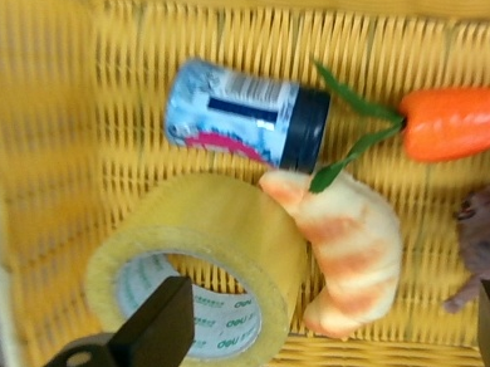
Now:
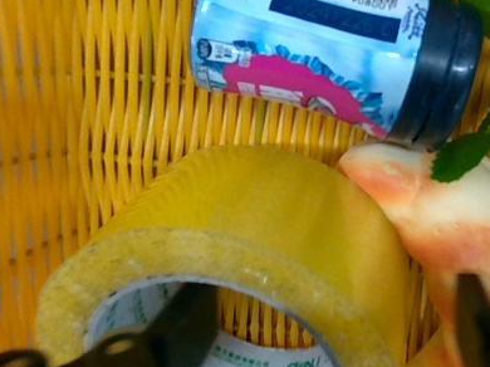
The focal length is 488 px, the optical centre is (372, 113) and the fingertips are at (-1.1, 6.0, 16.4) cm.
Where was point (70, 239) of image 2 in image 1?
[94, 229]
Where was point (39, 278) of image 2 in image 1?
[79, 253]
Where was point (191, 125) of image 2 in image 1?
[168, 157]
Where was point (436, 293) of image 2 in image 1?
[317, 256]
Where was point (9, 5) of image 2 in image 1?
[53, 93]
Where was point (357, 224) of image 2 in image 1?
[266, 218]
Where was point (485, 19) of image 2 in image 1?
[339, 96]
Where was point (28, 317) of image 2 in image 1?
[71, 278]
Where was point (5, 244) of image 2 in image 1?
[56, 235]
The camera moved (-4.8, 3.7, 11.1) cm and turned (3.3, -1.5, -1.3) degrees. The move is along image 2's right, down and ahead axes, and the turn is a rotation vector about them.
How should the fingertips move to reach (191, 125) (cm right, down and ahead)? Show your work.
Match in image 1: (168, 157)
Lens distortion: small
Corrected for the turn = (168, 157) rotated by (-3.3, 1.5, 1.3) degrees = (180, 180)
Parallax in y = 180 − 125 = 55 px
Pixels from centre = 180 − 113 = 67 px
Depth = (focal length × move down − pixels from centre × move ahead) ÷ parallax = (488 × 3.7 − 67 × 11.1) ÷ 55 = (1805.6 − 743.7) ÷ 55 = 1061.9 ÷ 55 = 19.3 cm
Right of the camera = (x − centre x) × depth ÷ focal length = (191 − 372) × 19.3 ÷ 488 = -7.2 cm
Down from the camera = (y − centre y) × depth ÷ focal length = (125 − 113) × 19.3 ÷ 488 = 0.5 cm
From the fingertips = (right, down, depth) − fingertips = (-7.2, 0.5, 19.3) − (-1.1, 6.0, 16.4) = (-6.1, -5.5, 2.9) cm
Between the fingers? no
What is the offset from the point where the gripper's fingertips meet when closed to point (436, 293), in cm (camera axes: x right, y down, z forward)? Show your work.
Match in image 1: (317, 256)
Lens distortion: small
Corrected for the turn = (317, 256) rotated by (-3.3, 1.5, 1.3) degrees = (325, 285)
Parallax in x = 325 − 436 = -111 px
Pixels from centre = 325 − 372 = -47 px
Depth = (focal length × move right − pixels from centre × move ahead) ÷ parallax = (488 × (-4.8) − (-47) × 11.1) ÷ (-111) = (-2342.4 − (-521.7)) ÷ (-111) = -1820.7 ÷ (-111) = 16.4 cm
Right of the camera = (x − centre x) × depth ÷ focal length = (436 − 372) × 16.4 ÷ 488 = 2.2 cm
Down from the camera = (y − centre y) × depth ÷ focal length = (293 − 113) × 16.4 ÷ 488 = 6.0 cm
From the fingertips = (right, down, depth) − fingertips = (2.2, 6.0, 16.4) − (-1.1, 6.0, 16.4) = (3.3, 0.0, 0.0) cm
Between the fingers? maybe
